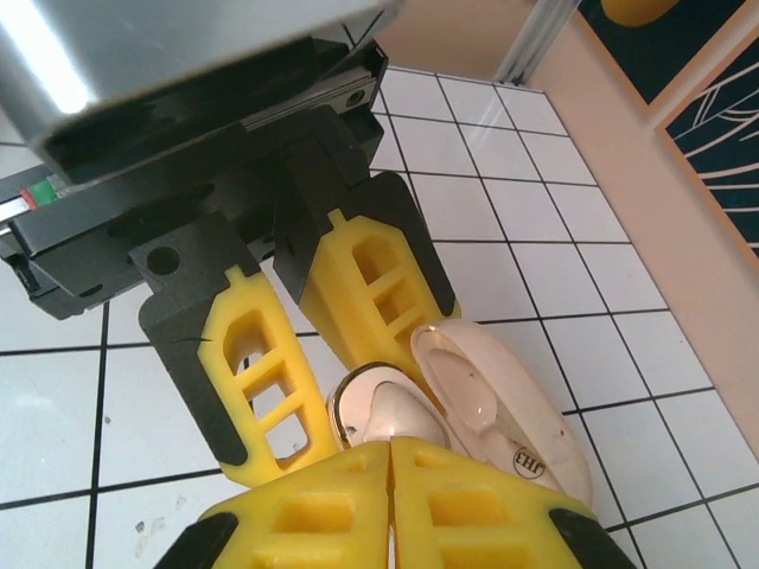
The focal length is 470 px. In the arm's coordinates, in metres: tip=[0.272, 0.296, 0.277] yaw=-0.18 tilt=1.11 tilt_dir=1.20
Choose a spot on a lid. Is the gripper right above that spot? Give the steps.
Lid: pixel (504, 421)
Going straight down, the gripper lands at: (244, 568)
Offset right in the image ≈ 0.023 m
Offset up in the image ≈ 0.007 m
Image right, in the arm's axes = (cos(yaw), sin(yaw)) = (cos(-0.18), sin(-0.18)) = (0.984, -0.179)
Image up, in the arm's axes = (-sin(yaw), cos(yaw)) = (0.179, 0.984)
Move = offset right × image right + offset up × image up = 0.023 × (0.984, -0.179) + 0.007 × (0.179, 0.984) = (0.024, 0.003) m
Goal = tip + move = (0.272, 0.296) + (0.024, 0.003) = (0.296, 0.299) m
Distance to move = √(0.024² + 0.003²) = 0.024 m
Lined up (within 0.02 m)? 0.024 ≥ 0.02, so no
